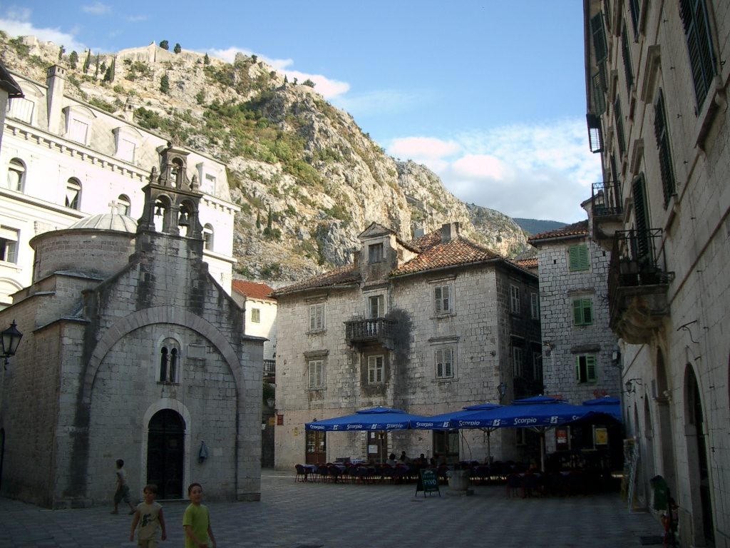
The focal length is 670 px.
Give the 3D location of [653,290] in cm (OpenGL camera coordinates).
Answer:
(523, -29, -1207)

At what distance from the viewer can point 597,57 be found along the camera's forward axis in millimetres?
23031

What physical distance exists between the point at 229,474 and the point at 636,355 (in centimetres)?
1393

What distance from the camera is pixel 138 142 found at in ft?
137

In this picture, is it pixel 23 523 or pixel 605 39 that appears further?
pixel 605 39

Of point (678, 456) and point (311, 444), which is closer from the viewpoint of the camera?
point (678, 456)

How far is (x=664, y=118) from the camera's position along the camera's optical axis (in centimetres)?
1119

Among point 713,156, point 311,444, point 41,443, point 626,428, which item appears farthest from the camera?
point 311,444

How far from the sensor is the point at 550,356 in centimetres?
3400

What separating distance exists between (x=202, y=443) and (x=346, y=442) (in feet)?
53.5

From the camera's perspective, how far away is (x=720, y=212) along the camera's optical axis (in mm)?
7812

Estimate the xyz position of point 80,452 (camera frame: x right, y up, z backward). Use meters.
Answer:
(-8.63, -5.40, -20.22)

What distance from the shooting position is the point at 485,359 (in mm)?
34531

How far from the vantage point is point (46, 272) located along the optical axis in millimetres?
24250

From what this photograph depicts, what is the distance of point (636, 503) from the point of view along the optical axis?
19.6 metres

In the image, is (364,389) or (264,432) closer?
(364,389)

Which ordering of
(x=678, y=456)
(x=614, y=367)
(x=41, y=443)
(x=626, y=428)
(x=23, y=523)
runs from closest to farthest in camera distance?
(x=678, y=456) → (x=23, y=523) → (x=41, y=443) → (x=626, y=428) → (x=614, y=367)

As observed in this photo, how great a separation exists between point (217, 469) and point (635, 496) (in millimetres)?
13552

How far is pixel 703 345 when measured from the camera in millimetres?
9445

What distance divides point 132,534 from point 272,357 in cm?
5003

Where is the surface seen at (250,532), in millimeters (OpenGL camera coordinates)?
(-2688, -6072, -15641)

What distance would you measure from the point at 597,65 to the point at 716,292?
56.7ft

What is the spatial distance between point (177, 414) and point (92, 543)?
29.4ft
